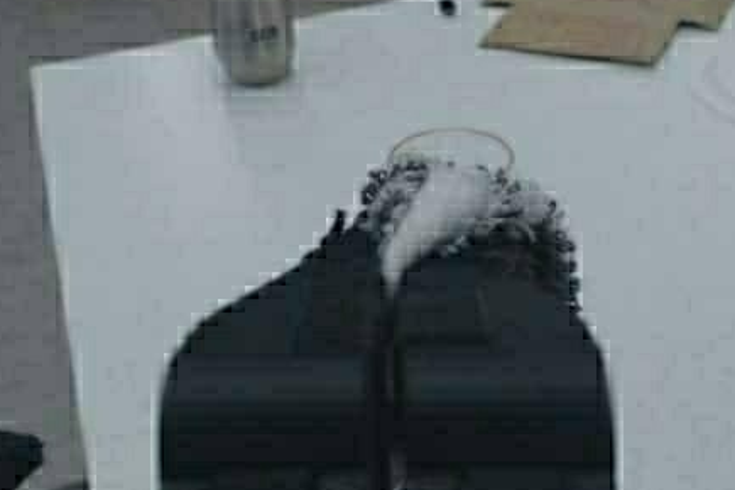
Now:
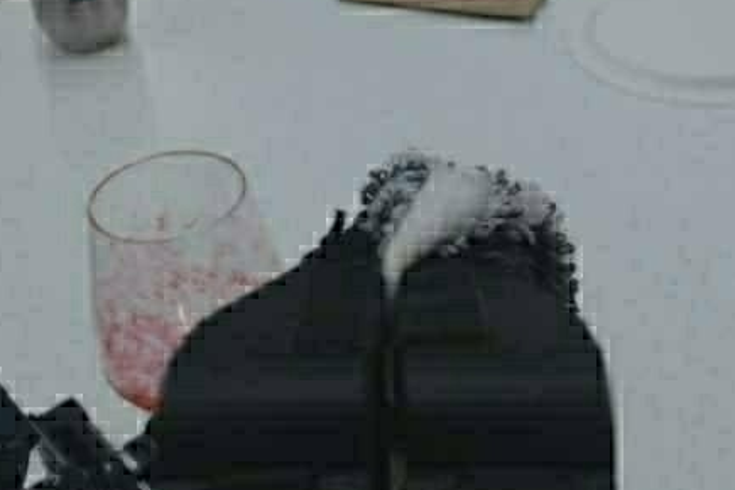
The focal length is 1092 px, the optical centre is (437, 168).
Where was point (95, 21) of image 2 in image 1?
[268, 58]
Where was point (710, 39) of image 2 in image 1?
out of view
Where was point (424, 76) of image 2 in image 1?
[564, 111]
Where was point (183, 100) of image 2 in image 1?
[351, 127]
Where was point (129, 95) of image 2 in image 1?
[302, 122]
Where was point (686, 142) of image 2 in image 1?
out of view
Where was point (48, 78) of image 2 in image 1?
[227, 107]
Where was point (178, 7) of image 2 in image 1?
[334, 51]
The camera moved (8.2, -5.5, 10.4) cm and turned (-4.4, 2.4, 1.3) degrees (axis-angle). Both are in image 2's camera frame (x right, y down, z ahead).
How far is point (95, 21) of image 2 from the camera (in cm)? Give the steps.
Same point in image 1: (268, 58)
Lens distortion: small
Without the rotation = (268, 58) rotated by (4.4, -2.4, -1.3) degrees = (215, -24)
Shift in x = 215 - 95 = 120 px
Pixels from centre = 215 - 437 = -222 px
Depth = (focal length * move right - pixels from centre * move ahead) / shift = (1092 * 8.2 - (-222) * 10.4) / 120 = (8954.4 - (-2308.8)) / 120 = 11263.2 / 120 = 93.9 cm
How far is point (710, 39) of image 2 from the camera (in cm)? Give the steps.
Same point in image 1: out of view, so can't triangulate
Depth by eye ≈ 91.3 cm
